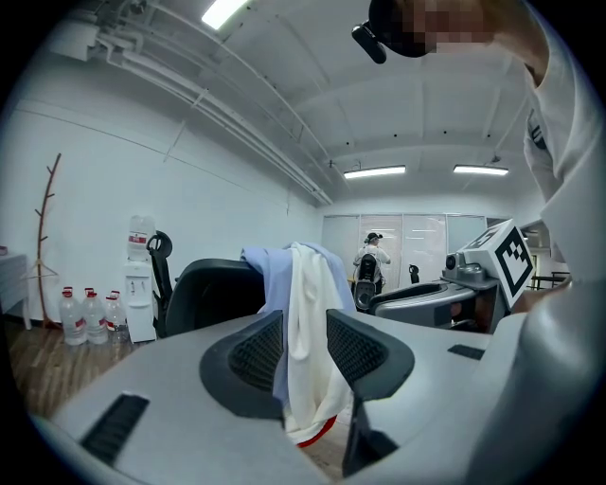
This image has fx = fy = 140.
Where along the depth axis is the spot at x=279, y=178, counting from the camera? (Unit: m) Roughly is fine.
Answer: 2.93 meters.
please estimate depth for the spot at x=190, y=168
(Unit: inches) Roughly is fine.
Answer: 58 inches.
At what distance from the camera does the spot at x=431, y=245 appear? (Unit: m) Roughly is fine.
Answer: 2.67 meters.
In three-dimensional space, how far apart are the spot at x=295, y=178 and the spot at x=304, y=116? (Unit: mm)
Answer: 1269 millimeters.
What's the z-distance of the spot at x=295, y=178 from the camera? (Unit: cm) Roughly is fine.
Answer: 281 centimeters.
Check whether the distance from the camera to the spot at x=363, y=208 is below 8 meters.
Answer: Yes.
